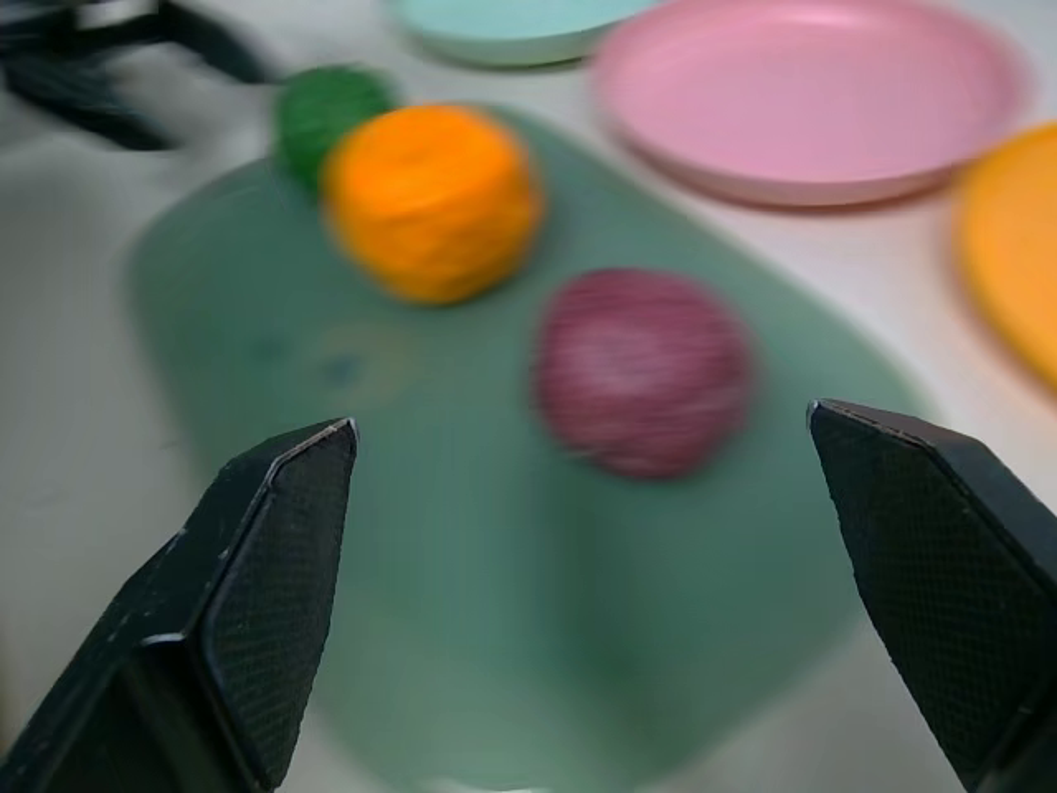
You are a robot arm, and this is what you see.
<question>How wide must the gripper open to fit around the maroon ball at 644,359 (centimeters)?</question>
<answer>about 5.8 centimeters</answer>
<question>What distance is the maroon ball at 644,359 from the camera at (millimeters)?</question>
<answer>about 163 millimeters</answer>
